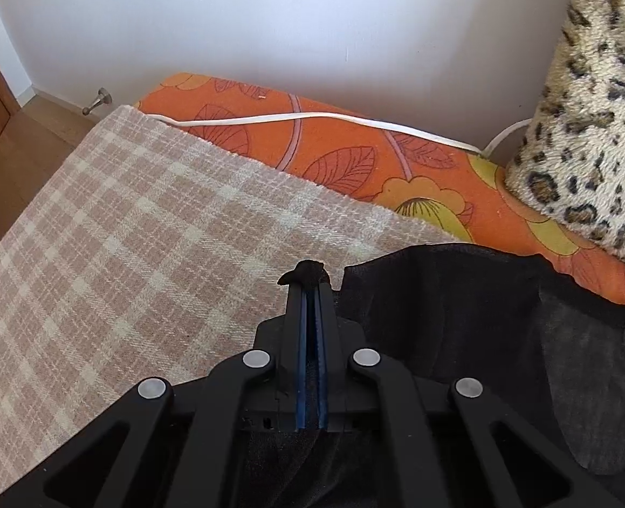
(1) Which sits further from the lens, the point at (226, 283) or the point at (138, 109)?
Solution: The point at (138, 109)
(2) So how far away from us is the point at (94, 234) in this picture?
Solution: 219 millimeters
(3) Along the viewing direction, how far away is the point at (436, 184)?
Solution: 234 millimeters
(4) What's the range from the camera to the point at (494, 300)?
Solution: 175 millimeters
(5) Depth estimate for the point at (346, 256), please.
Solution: 205 millimeters
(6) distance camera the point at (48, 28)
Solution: 545 millimeters
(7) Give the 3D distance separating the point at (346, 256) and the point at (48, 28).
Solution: 1026 millimeters
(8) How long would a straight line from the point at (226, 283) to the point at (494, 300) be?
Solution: 160 millimeters
